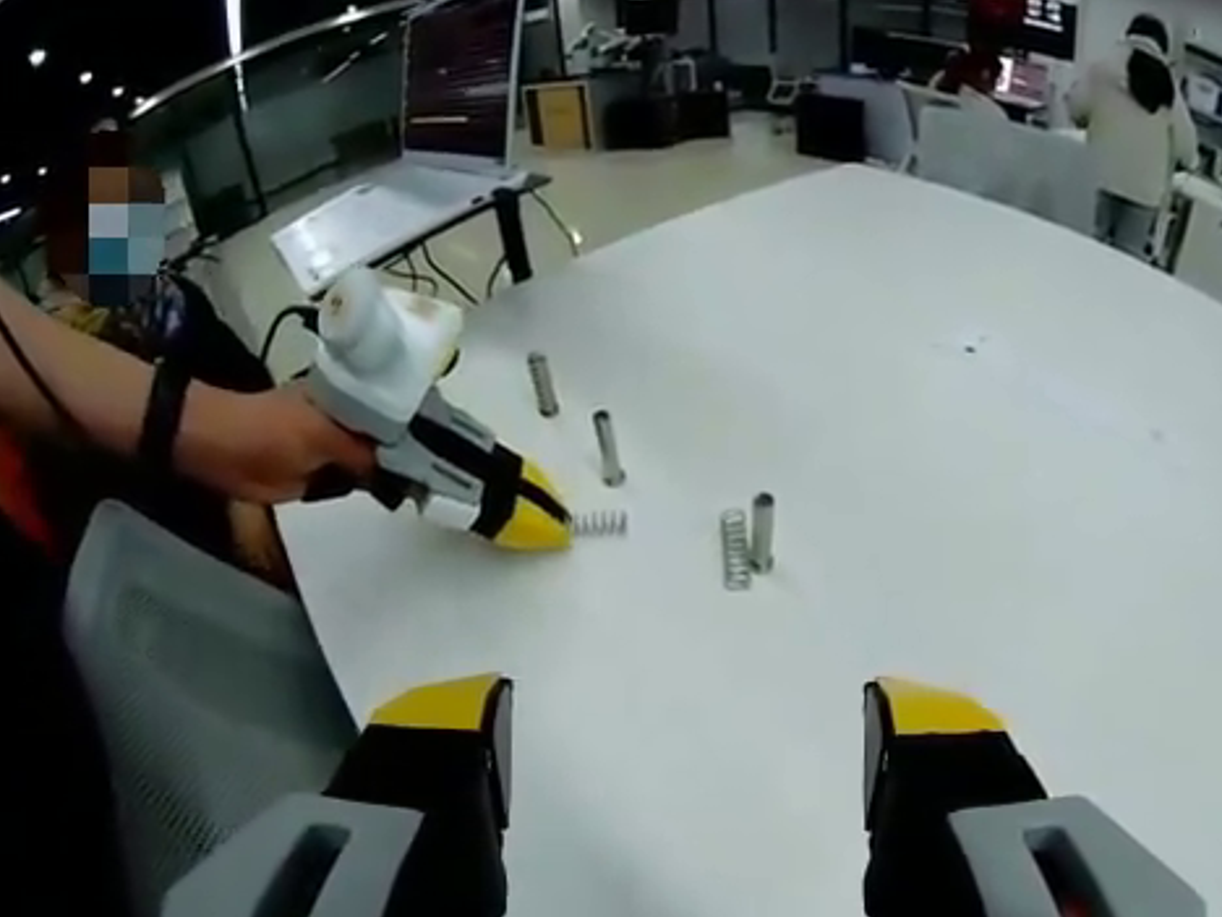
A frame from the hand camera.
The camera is 27.6 centimeters above the table.
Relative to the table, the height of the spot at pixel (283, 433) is 13.8 centimeters.
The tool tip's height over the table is 14.6 centimeters.
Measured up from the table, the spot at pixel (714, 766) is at 0.0 centimeters.
